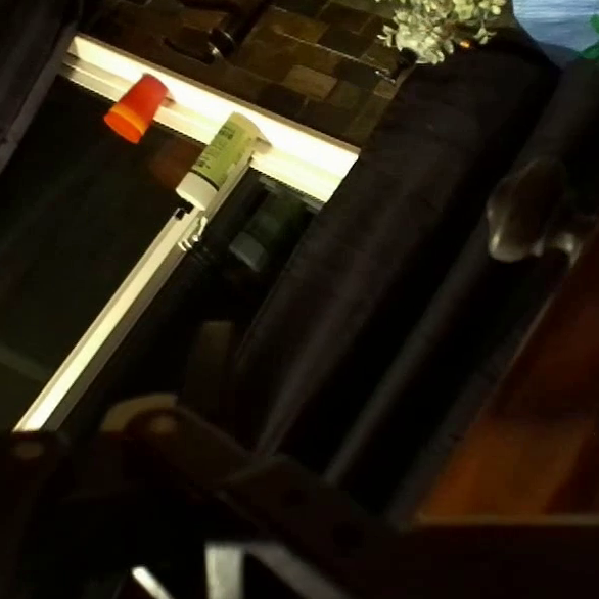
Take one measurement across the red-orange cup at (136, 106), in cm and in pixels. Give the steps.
Actual span ≈ 13.5 cm
Edges: (117, 135), (157, 78)
Span in pixels = √((157 - 117)² + (135 - 78)²) = 70 px
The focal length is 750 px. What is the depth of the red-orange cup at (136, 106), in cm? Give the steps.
Depth = focal length × actual span / span in pixels = 750 × 13.5 / 70 = 144.6 cm
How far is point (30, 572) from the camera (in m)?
0.085
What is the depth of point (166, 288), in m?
1.391
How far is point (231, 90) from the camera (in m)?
1.359
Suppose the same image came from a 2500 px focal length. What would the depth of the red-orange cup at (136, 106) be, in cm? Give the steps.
Depth = focal length × actual span / span in pixels = 2500 × 13.5 / 70 = 482.1 cm
